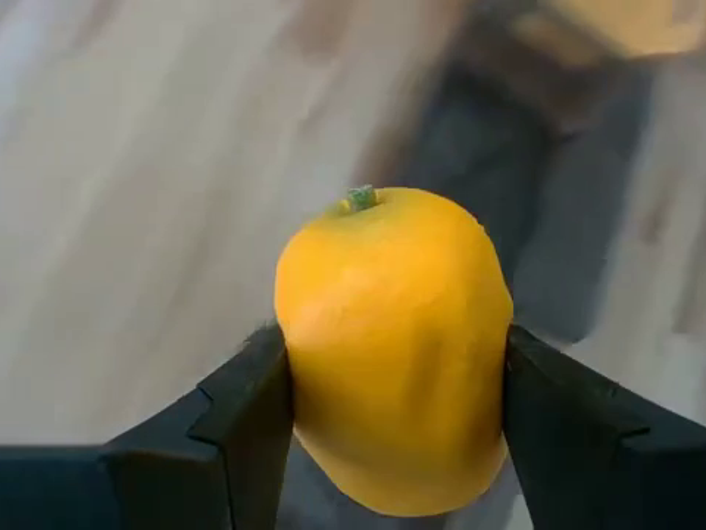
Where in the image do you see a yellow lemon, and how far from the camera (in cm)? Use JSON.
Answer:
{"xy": [390, 342], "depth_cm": 9.1}

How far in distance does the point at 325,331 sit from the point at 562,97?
0.32 metres

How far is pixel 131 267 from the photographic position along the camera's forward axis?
0.28 metres

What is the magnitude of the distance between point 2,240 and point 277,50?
0.20 metres

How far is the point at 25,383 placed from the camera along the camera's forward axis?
10.18 inches

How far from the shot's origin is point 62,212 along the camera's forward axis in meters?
0.27

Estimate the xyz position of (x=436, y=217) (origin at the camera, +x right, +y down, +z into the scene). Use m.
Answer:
(0.018, -0.010, 0.103)

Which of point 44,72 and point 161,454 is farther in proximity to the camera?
point 44,72

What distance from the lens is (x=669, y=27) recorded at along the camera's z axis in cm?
35.1

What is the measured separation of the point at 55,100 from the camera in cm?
27.7

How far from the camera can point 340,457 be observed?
10.3 cm

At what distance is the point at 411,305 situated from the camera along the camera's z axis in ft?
0.30

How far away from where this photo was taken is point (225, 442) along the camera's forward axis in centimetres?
6.4

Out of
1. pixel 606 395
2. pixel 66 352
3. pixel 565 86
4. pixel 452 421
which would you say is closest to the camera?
pixel 606 395

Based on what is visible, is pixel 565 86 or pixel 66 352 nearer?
pixel 66 352

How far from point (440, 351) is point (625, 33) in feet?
1.21

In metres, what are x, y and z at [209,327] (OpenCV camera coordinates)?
(-0.088, 0.038, 0.290)

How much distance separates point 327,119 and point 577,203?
21.0 centimetres
